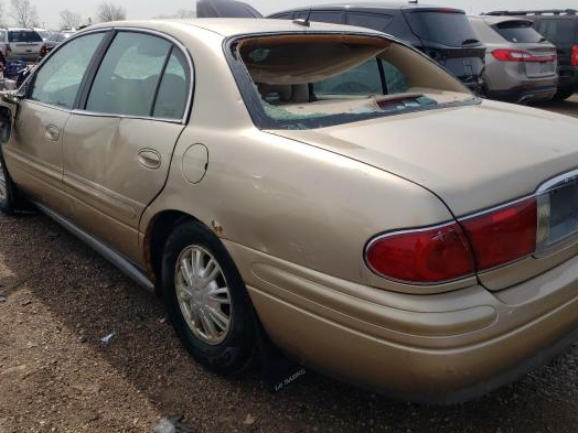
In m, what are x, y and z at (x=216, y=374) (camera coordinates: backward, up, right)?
(-2.57, -0.72, -0.33)

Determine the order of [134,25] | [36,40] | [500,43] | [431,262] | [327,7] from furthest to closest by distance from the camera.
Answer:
[36,40], [500,43], [327,7], [134,25], [431,262]

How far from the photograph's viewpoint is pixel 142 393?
250 cm

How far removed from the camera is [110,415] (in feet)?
7.74

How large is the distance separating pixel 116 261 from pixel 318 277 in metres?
1.61

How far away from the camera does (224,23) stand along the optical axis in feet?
9.17

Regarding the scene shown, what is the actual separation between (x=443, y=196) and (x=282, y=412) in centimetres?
122

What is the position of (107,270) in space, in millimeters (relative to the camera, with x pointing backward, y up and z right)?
(-3698, -351, -1175)

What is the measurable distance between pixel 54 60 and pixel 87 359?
6.90 feet

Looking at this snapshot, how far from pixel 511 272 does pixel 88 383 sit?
1.88 m

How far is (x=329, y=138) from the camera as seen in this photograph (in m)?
2.06

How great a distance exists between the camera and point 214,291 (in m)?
2.41

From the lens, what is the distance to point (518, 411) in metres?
2.35

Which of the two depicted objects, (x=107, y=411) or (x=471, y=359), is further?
(x=107, y=411)

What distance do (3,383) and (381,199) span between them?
1.95 metres

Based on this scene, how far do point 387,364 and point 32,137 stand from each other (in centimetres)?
294

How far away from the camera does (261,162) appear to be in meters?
2.04

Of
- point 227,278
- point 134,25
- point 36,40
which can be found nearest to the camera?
point 227,278

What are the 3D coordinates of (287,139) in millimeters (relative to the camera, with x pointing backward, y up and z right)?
(-2060, 280, -5)

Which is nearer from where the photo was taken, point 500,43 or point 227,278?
point 227,278

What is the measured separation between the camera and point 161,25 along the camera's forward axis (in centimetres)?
286

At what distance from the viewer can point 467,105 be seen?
277 cm

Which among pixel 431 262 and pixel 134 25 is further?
pixel 134 25
